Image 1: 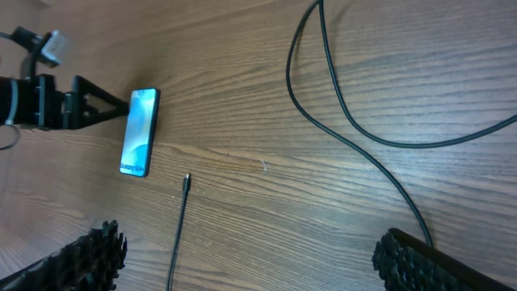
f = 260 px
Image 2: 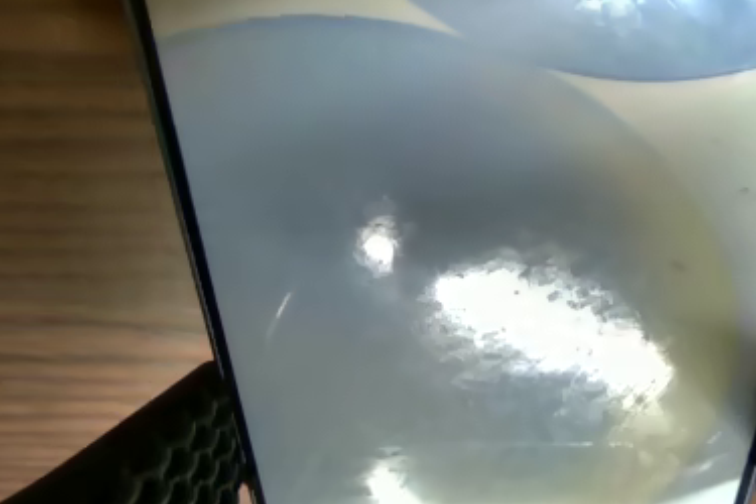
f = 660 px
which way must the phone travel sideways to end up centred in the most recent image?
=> Left.
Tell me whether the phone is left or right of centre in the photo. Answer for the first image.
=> Left.
